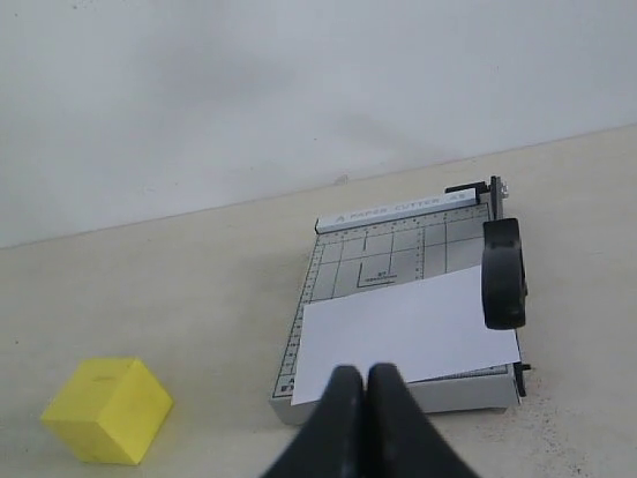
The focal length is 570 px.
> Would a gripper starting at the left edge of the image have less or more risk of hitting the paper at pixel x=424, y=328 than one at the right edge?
less
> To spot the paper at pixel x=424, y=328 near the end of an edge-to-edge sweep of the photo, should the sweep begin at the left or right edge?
left
